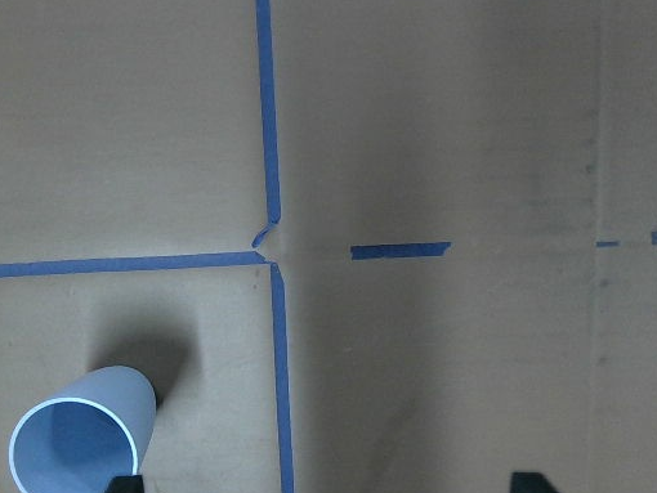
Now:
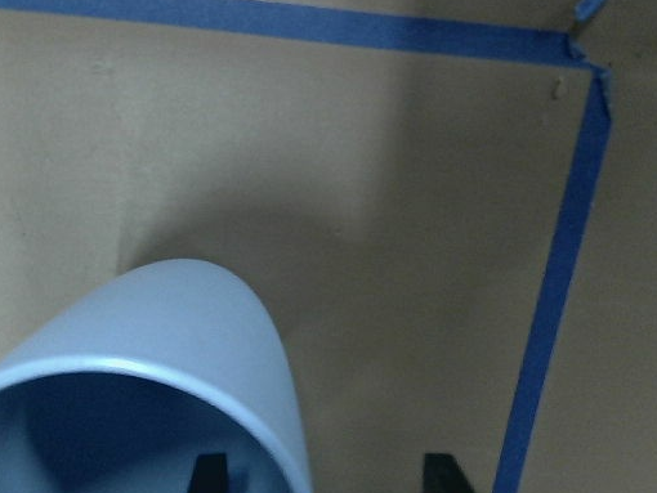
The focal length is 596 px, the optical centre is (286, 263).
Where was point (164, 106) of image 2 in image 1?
[97, 303]
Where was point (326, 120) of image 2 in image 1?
[164, 299]
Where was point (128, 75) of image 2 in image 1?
[80, 293]
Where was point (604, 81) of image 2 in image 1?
[275, 267]
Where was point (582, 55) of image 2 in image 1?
[264, 258]
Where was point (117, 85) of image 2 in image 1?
[77, 298]
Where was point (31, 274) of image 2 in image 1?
[49, 382]
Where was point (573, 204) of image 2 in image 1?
[278, 318]
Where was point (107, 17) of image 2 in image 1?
[70, 272]
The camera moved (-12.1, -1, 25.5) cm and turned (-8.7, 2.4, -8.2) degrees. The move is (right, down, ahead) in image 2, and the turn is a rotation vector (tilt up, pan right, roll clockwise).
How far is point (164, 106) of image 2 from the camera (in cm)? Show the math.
Same point in image 1: (97, 303)
Lens distortion: small
Corrected for the turn = (97, 303) rotated by (8.7, -2.4, 8.2) degrees = (71, 183)
Disparity in x = 71 − 164 = -93 px
Pixels from centre = 71 − 286 = -215 px
Depth = (focal length × move right − pixels from centre × move ahead) ÷ disparity = (596 × (-12.1) − (-215) × 25.5) ÷ (-93) = (-7211.6 − (-5482.5)) ÷ (-93) = -1729.1 ÷ (-93) = 18.6 cm
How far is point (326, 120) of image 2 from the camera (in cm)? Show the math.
Same point in image 1: (164, 299)
Lens distortion: small
Corrected for the turn = (164, 299) rotated by (8.7, -2.4, 8.2) degrees = (140, 189)
Disparity in x = 140 − 326 = -186 px
Pixels from centre = 140 − 286 = -146 px
Depth = (focal length × move right − pixels from centre × move ahead) ÷ disparity = (596 × (-12.1) − (-146) × 25.5) ÷ (-186) = (-7211.6 − (-3723)) ÷ (-186) = -3488.6 ÷ (-186) = 18.8 cm
